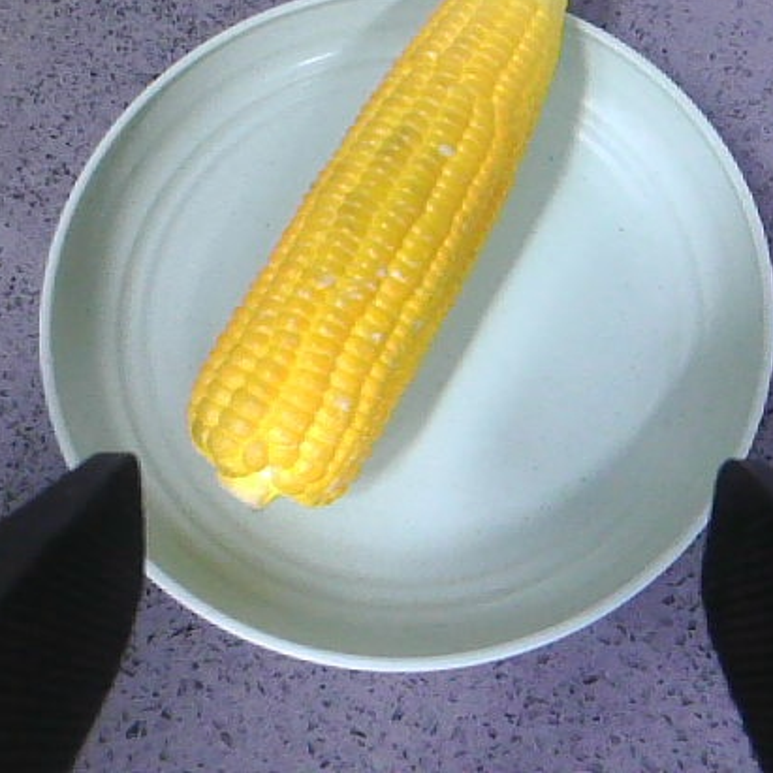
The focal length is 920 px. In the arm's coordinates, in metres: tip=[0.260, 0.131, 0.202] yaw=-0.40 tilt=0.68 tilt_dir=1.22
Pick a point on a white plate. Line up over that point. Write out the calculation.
White plate: at (535, 482)
Spot straight below the gripper: (438, 553)
Gap right in the picture ≈ 0.026 m
Gap up in the picture ≈ 0.019 m
Picture right, in the arm's axes = (cos(yaw), sin(yaw)) = (cos(-0.40), sin(-0.40)) = (0.921, -0.389)
Picture up, in the arm's axes = (-sin(yaw), cos(yaw)) = (0.389, 0.921)
Move = gap right · picture right + gap up · picture up = 0.026 · (0.921, -0.389) + 0.019 · (0.389, 0.921) = (0.031, 0.007) m
New position = tip + move = (0.260, 0.131) + (0.031, 0.007) = (0.291, 0.138) m
Length of the move = √(0.031² + 0.007²) = 0.032 m
Lined up before the move (within 0.02 m)? 0.032 ≥ 0.02, so no
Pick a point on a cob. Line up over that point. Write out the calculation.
Cob: at (305, 377)
Spot straight below the gripper: (438, 553)
Gap right in the picture ≈ -0.031 m
Gap up in the picture ≈ 0.038 m
Picture right, in the arm's axes = (cos(yaw), sin(yaw)) = (cos(-0.40), sin(-0.40)) = (0.921, -0.389)
Picture up, in the arm's axes = (-sin(yaw), cos(yaw)) = (0.389, 0.921)
Move = gap right · picture right + gap up · picture up = -0.031 · (0.921, -0.389) + 0.038 · (0.389, 0.921) = (-0.014, 0.047) m
New position = tip + move = (0.260, 0.131) + (-0.014, 0.047) = (0.246, 0.178) m
Length of the move = √((-0.014)² + 0.047²) = 0.049 m
Lined up before the move (within 0.02 m)? 0.049 ≥ 0.02, so no
